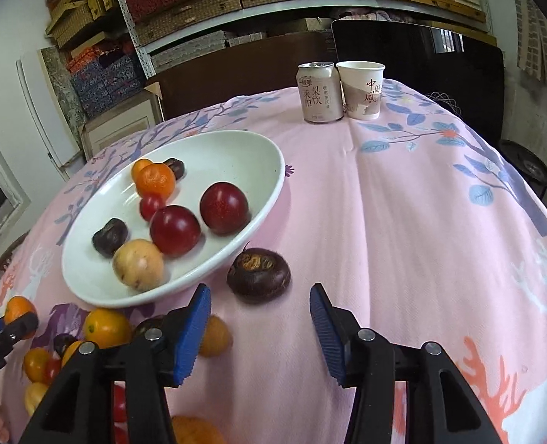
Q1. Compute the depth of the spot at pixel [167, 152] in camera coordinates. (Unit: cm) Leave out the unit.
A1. 29.9

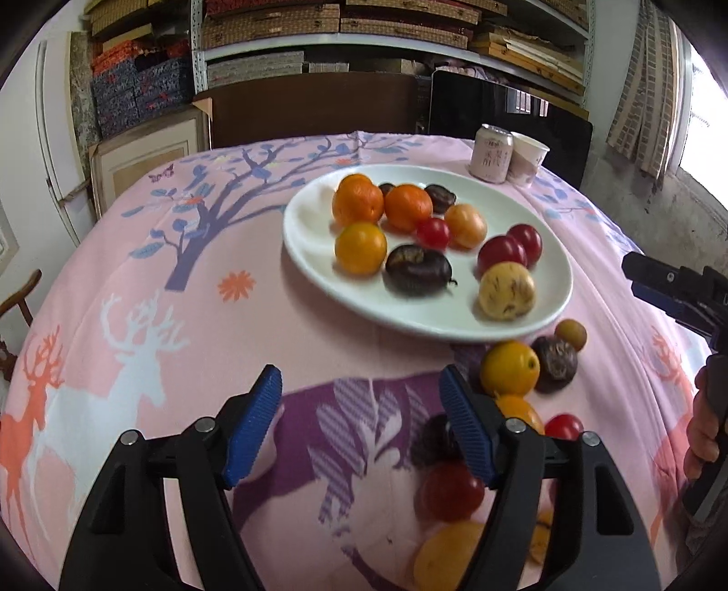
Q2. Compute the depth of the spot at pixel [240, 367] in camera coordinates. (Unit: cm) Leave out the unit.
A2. 15.7

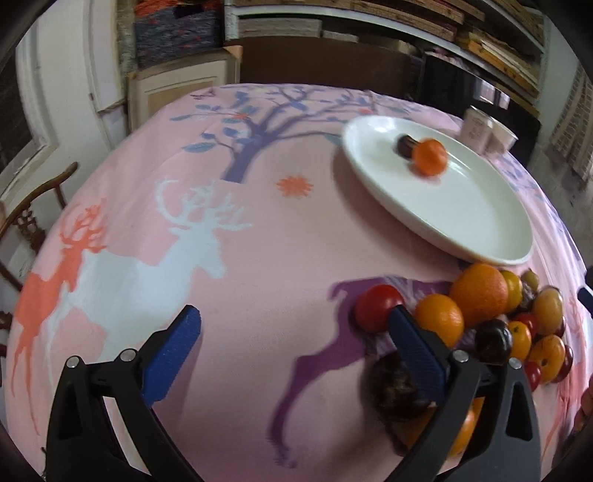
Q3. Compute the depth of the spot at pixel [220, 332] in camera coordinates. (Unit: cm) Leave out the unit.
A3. 12.1

